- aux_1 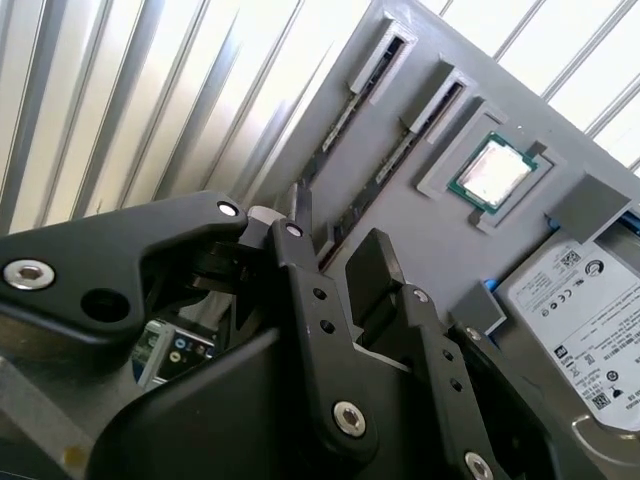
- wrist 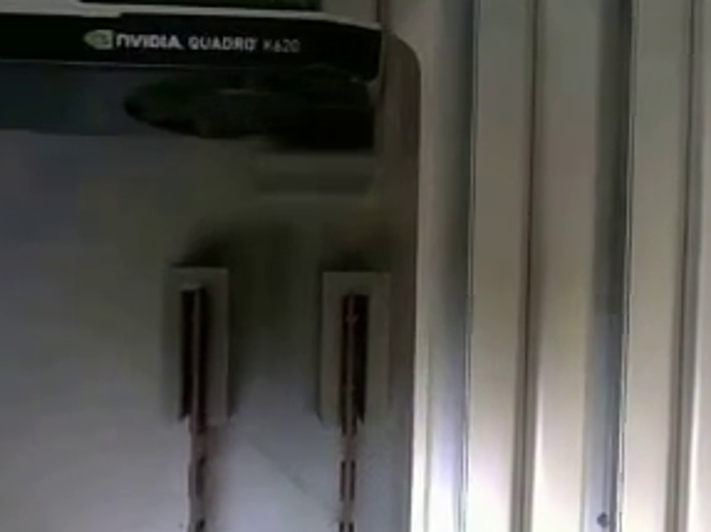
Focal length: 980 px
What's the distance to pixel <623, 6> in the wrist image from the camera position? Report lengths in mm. 255 millimeters
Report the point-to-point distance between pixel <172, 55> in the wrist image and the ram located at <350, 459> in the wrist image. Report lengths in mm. 113 millimeters
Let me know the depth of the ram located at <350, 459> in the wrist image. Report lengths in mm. 239 millimeters
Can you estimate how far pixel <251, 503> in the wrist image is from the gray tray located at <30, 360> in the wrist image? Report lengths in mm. 65 millimeters
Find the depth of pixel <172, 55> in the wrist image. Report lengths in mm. 169 millimeters
